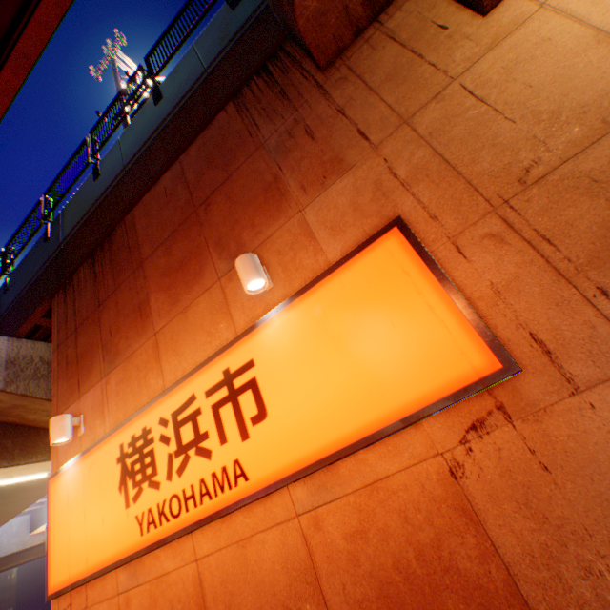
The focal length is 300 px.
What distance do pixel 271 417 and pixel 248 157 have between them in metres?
3.79

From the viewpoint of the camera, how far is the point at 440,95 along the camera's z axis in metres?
3.24

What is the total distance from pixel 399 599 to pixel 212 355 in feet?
9.52

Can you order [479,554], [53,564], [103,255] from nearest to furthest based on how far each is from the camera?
[479,554], [53,564], [103,255]

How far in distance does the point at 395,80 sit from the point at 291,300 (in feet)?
9.44

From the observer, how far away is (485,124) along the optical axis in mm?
2918

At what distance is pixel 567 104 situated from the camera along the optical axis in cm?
260

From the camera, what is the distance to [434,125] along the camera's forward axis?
320 centimetres

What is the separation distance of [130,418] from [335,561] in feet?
10.8

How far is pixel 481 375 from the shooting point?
229 centimetres

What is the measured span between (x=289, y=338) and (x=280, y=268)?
1001 mm

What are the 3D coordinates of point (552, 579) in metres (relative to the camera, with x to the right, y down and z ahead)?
(1.61, 1.78, 1.98)

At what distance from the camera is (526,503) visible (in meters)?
2.13

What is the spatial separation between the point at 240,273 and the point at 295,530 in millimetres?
2690

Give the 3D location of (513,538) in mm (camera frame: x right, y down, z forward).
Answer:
(1452, 1625, 2127)

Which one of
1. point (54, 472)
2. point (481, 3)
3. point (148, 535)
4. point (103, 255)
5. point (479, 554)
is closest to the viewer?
point (479, 554)

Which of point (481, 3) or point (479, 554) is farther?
point (481, 3)

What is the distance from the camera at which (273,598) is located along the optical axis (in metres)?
2.89

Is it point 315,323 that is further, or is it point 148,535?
point 148,535

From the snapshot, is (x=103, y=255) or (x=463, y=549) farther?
(x=103, y=255)

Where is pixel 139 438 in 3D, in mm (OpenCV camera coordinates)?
(-2239, 1813, 4129)

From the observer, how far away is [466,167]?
9.56 feet

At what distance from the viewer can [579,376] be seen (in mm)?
2150
